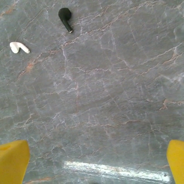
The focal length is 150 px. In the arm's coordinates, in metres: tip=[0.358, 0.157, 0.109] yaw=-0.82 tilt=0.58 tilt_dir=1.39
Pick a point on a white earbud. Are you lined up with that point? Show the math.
White earbud: at (15, 46)
Going straight down, the gripper lands at: (125, 120)
Error right in the image ~ -0.163 m
Error up in the image ~ 0.101 m
Image right, in the arm's axes = (cos(yaw), sin(yaw)) = (cos(-0.82), sin(-0.82)) = (0.682, -0.731)
Image up, in the arm's axes = (-sin(yaw), cos(yaw)) = (0.731, 0.682)
Move = error right * image right + error up * image up = -0.163 * (0.682, -0.731) + 0.101 * (0.731, 0.682) = (-0.037, 0.188) m
Target = tip + move = (0.358, 0.157) + (-0.037, 0.188) = (0.321, 0.345) m
Length of the move = sqrt((-0.037)**2 + 0.188**2) = 0.192 m
Lined up (within 0.02 m)? 0.192 >= 0.02, so no
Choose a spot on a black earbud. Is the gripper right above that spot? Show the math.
Black earbud: at (65, 18)
Going straight down, the gripper lands at: (125, 120)
Error right in the image ~ -0.076 m
Error up in the image ~ 0.130 m
Image right, in the arm's axes = (cos(yaw), sin(yaw)) = (cos(-0.82), sin(-0.82)) = (0.682, -0.731)
Image up, in the arm's axes = (-sin(yaw), cos(yaw)) = (0.731, 0.682)
Move = error right * image right + error up * image up = -0.076 * (0.682, -0.731) + 0.130 * (0.731, 0.682) = (0.043, 0.144) m
Target = tip + move = (0.358, 0.157) + (0.043, 0.144) = (0.401, 0.301) m
Length of the move = sqrt(0.043**2 + 0.144**2) = 0.150 m
Lined up (within 0.02 m)? 0.150 >= 0.02, so no
